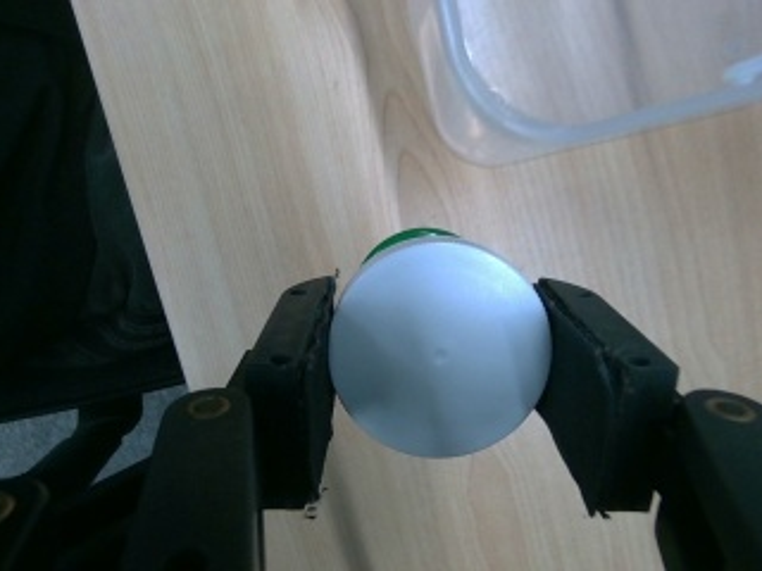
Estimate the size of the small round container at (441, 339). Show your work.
Actual span ≈ 3.9 cm
Opposite edges: (340, 300), (539, 398)
Span in pixels = √((539 - 340)² + (398 - 300)²) = 222 px
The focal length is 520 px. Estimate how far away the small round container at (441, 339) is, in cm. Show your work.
Distance = focal length · actual span / span in pixels = 520 · 3.9 / 222 = 9.1 cm
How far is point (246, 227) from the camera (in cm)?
25.0
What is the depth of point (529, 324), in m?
0.090
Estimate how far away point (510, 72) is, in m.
0.246
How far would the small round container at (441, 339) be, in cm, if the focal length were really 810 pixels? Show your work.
Distance = focal length · actual span / span in pixels = 810 · 3.9 / 222 = 14.2 cm
